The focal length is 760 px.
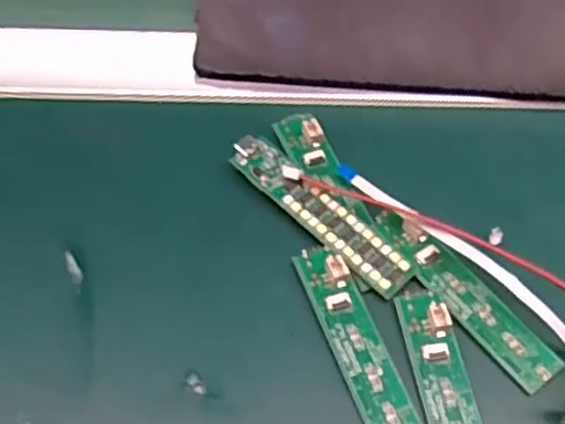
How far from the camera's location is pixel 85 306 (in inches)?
10.61

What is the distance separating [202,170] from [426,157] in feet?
0.297

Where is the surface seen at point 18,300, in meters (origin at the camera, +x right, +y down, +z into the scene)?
(-0.093, 0.031, 0.270)

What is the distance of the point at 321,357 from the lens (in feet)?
0.855

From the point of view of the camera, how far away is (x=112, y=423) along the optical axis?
24.7 cm

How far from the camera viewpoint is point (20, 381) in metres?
0.255

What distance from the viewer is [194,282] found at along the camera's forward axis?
27.6 cm

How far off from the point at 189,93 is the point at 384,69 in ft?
0.280

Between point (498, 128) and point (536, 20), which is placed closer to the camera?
point (498, 128)

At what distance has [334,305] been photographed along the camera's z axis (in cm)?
26.8

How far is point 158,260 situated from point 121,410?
5.7 centimetres

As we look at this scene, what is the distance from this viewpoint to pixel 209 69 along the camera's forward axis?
1.079 ft

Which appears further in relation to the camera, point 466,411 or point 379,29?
point 379,29

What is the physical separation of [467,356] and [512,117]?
11.2 centimetres

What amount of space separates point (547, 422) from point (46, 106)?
0.233 m

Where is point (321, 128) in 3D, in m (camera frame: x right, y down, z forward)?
(0.016, -0.034, 0.307)

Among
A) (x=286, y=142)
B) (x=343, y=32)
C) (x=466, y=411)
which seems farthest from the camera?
(x=343, y=32)

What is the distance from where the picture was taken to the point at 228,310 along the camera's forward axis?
27.0 cm

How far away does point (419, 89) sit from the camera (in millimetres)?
322

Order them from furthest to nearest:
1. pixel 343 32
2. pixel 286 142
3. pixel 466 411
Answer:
pixel 343 32
pixel 286 142
pixel 466 411

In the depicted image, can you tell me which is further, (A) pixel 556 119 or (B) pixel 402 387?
(A) pixel 556 119

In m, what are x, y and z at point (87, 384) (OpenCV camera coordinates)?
(-0.064, 0.057, 0.254)

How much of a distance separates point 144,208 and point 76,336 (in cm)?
5.7
